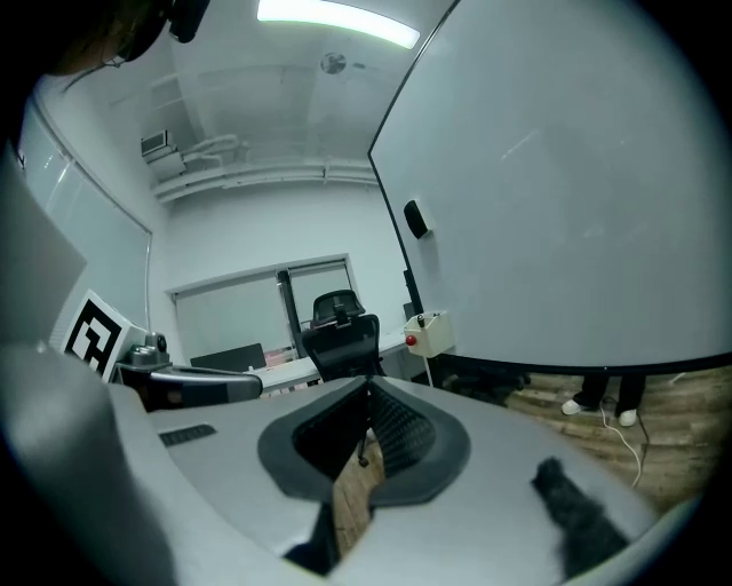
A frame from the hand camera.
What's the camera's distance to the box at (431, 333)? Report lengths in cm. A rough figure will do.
44 cm.
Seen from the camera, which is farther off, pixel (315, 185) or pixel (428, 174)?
Pixel (315, 185).
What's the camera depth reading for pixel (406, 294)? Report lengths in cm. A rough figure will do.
228 cm.
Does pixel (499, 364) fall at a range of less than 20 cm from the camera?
No.
